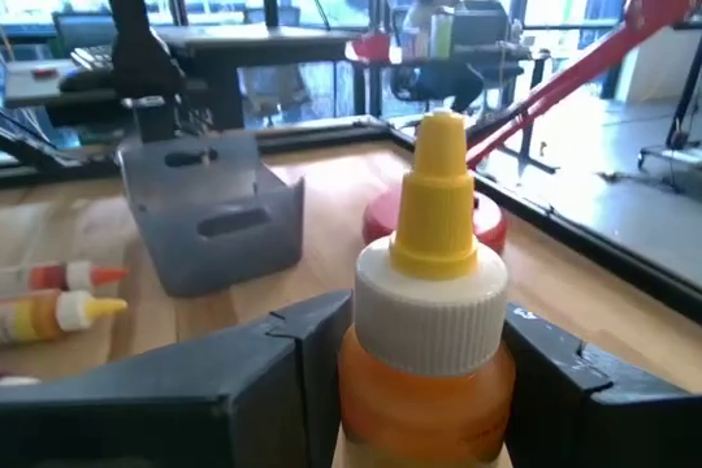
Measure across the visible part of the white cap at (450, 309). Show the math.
Actual size ≈ 2.6 cm
Endpoints: (353, 303), (505, 313)
Apparent size = √((505 − 353)² + (313 − 303)²) = 152 px
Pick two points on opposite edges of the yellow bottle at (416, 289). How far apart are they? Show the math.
Actual size ≈ 2.5 cm
Endpoints: (355, 289), (506, 289)
Apparent size = 506 − 355 = 151 px
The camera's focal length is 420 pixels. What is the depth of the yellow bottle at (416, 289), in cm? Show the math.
Distance from the camera = focal length × actual size / apparent size = 420 × 2.5 / 151 = 7.0 cm
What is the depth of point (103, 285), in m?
0.36
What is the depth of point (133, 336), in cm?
30.8
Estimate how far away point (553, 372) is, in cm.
6.7
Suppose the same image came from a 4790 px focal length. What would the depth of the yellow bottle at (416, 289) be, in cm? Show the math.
Distance from the camera = focal length × actual size / apparent size = 4790 × 2.5 / 151 = 79.3 cm
